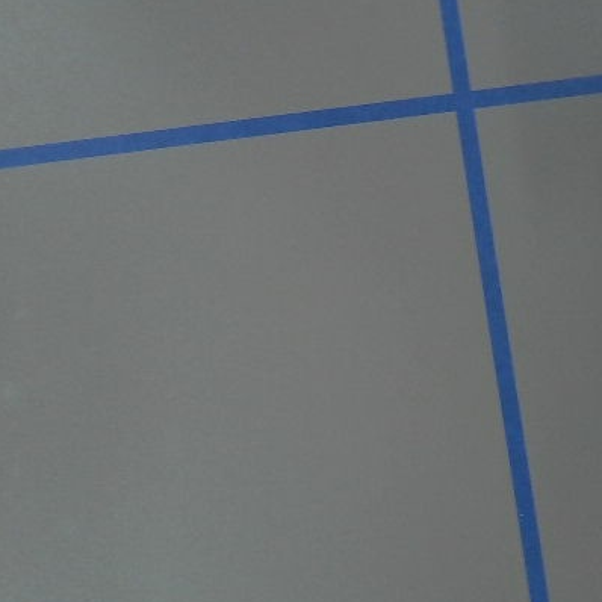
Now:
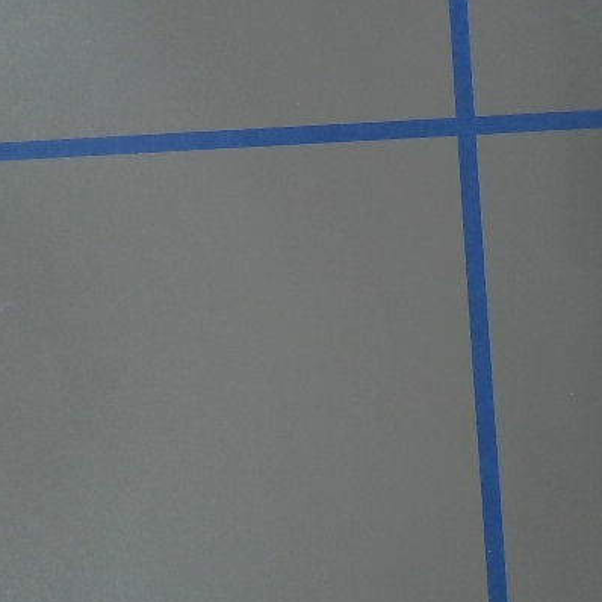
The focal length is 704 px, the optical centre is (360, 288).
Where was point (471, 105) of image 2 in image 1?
[466, 80]
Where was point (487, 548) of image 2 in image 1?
[516, 510]
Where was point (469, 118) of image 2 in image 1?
[466, 93]
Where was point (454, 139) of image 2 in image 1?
[453, 115]
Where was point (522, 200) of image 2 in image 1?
[524, 170]
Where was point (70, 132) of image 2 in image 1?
[69, 135]
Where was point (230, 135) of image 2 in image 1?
[231, 126]
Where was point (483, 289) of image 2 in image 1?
[492, 260]
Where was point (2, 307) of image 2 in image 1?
[16, 316]
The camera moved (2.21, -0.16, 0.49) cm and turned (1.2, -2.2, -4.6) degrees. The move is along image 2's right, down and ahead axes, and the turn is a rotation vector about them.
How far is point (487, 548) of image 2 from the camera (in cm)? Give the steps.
In image 1: (516, 510)
Lens distortion: small
With the camera's turn undone = (516, 510) rotated by (-1.2, 2.2, 4.6) degrees = (527, 541)
Disparity in x = 527 - 487 = 40 px
Pixels from centre = 527 - 360 = 167 px
Depth = (focal length × move right - pixels from centre × move ahead) / disparity = (704 × 2.21 - 167 × 0.49) / 40 = (1555.84 - 81.83) / 40 = 1474.01 / 40 = 36.9 cm
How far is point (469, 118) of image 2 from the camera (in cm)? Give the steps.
In image 1: (466, 93)
Lens distortion: small
With the camera's turn undone = (466, 93) rotated by (-1.2, 2.2, 4.6) degrees = (508, 118)
Disparity in x = 508 - 469 = 39 px
Pixels from centre = 508 - 360 = 148 px
Depth = (focal length × move right - pixels from centre × move ahead) / disparity = (704 × 2.21 - 148 × 0.49) / 39 = (1555.84 - 72.52) / 39 = 1483.32 / 39 = 38.0 cm
